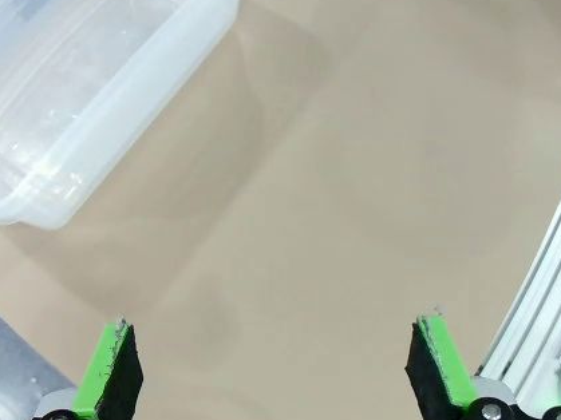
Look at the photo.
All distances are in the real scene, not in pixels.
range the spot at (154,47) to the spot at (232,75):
13.1 cm
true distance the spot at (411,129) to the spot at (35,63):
39.1 cm
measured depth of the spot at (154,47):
34.4 cm
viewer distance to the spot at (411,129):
45.5 cm
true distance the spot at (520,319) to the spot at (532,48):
32.9 cm
